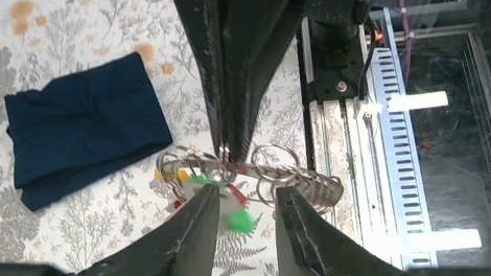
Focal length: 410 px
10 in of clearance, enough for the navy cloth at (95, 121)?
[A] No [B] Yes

B

